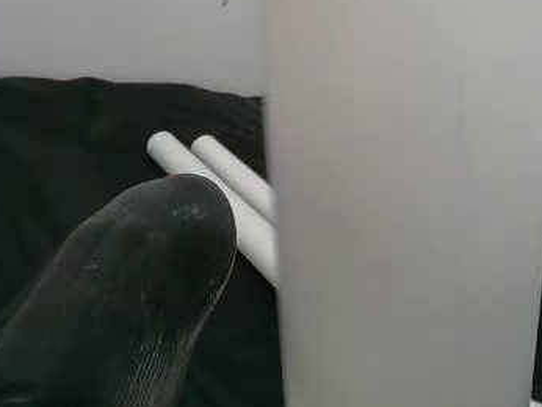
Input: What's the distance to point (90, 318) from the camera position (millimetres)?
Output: The depth is 66 millimetres.
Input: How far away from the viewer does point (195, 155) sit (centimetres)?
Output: Approximately 57.3 centimetres.
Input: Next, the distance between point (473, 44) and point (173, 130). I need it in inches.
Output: About 22.0 inches apart.
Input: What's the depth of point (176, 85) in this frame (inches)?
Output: It's roughly 27.2 inches from the lens.
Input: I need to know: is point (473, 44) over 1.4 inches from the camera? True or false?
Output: true
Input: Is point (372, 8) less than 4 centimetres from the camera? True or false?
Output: false
